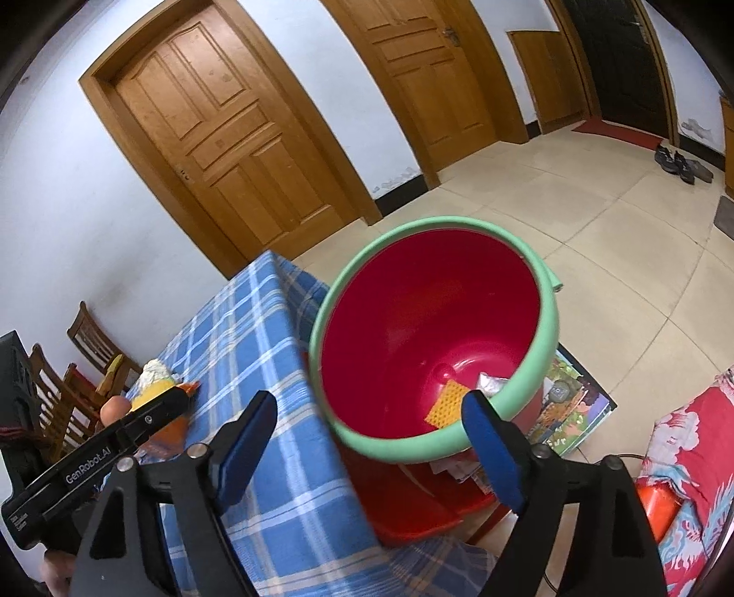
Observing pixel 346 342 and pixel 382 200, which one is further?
pixel 382 200

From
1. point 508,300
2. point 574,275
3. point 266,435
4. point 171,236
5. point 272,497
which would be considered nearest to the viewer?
point 266,435

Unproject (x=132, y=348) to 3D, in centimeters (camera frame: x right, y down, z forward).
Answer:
(-169.6, 20.8, 149.8)

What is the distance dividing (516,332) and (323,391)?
265 mm

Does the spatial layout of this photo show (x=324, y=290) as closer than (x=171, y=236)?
Yes

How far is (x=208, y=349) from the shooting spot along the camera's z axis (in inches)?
13.52

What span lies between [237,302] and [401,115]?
1.49 m

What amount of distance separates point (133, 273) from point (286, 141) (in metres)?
1.24

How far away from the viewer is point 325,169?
155.1 cm

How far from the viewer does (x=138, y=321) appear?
143.3 centimetres

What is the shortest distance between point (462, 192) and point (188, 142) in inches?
65.22

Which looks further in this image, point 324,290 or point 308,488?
point 324,290

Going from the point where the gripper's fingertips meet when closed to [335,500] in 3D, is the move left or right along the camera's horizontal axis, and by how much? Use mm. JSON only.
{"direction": "left", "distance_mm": 20}

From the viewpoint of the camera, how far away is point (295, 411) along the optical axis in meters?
0.20

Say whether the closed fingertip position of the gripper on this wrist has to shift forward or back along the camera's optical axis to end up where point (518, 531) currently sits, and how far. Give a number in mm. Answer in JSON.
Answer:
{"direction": "back", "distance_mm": 87}

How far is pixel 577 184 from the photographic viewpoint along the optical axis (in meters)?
1.01

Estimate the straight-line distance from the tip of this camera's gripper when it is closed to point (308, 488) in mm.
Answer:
82

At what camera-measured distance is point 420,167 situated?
1506 mm

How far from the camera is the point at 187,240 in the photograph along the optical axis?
132.3 centimetres

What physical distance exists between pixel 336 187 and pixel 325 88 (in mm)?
661

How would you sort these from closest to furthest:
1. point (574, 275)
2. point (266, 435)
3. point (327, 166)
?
point (266, 435) → point (574, 275) → point (327, 166)

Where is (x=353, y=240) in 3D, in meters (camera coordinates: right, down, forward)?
(-0.087, -0.465, 1.620)

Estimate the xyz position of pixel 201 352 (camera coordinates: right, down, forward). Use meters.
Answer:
(-0.237, 0.046, 0.350)

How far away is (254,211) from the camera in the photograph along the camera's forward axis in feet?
5.19

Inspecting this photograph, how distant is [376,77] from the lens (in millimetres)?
1112

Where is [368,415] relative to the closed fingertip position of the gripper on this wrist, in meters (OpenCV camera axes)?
(0.000, 0.080, 0.197)

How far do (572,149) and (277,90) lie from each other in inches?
74.31
